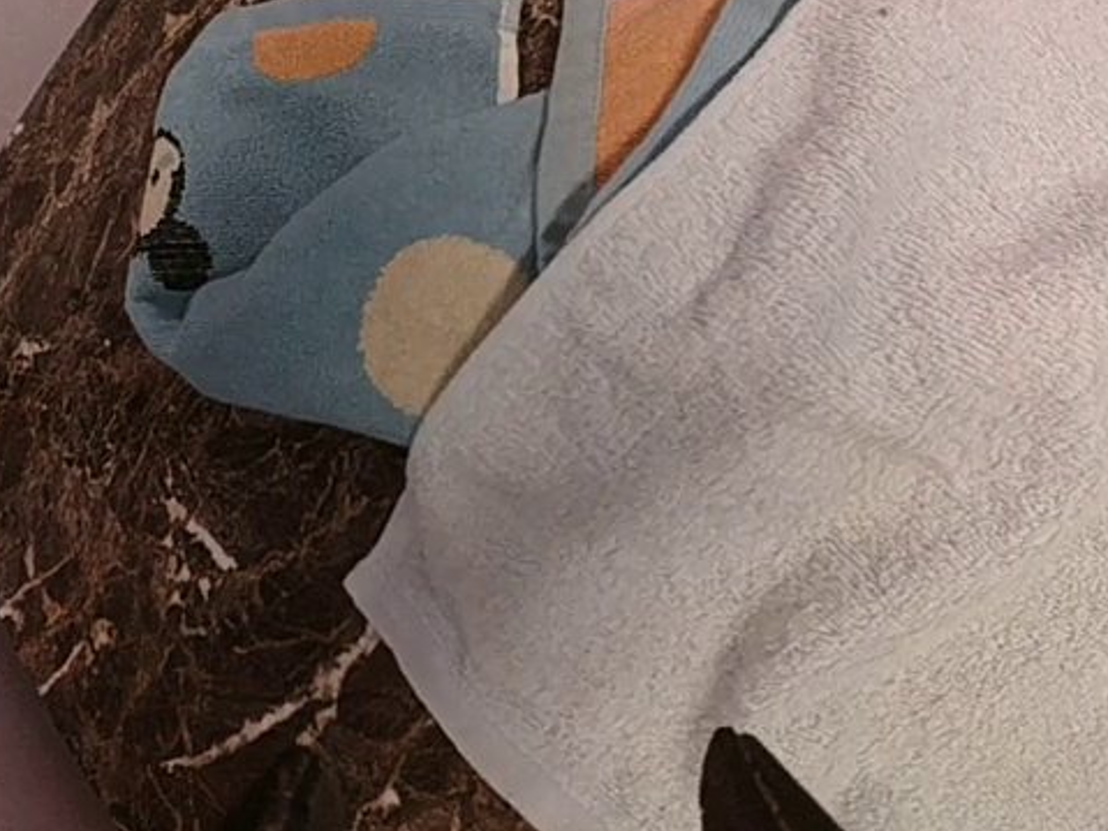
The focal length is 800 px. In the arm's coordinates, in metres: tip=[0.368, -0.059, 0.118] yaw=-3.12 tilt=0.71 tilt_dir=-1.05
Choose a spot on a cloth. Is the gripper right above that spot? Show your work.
Cloth: at (854, 459)
Spot straight below the gripper: (673, 653)
Gap right in the image ≈ 0.044 m
Gap up in the image ≈ 0.043 m
Image right, in the arm's axes = (cos(yaw), sin(yaw)) = (cos(-3.12), sin(-3.12)) = (-1.000, -0.022)
Image up, in the arm's axes = (-sin(yaw), cos(yaw)) = (0.022, -1.000)
Move = gap right × image right + gap up × image up = 0.044 × (-1.000, -0.022) + 0.043 × (0.022, -1.000) = (-0.043, -0.044) m
Target = tip + move = (0.368, -0.059) + (-0.043, -0.044) = (0.325, -0.103) m
Distance to move = √((-0.043)² + (-0.044)²) = 0.062 m
Lined up (within 0.02 m)? 0.062 ≥ 0.02, so no
